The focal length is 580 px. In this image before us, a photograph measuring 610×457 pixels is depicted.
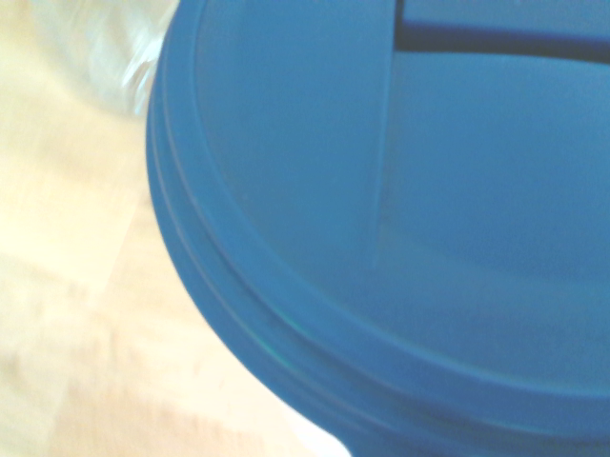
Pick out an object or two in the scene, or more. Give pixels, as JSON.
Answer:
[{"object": "blue lid", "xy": [400, 219]}]

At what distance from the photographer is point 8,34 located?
33.8 cm

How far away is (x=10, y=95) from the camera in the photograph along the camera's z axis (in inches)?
13.23
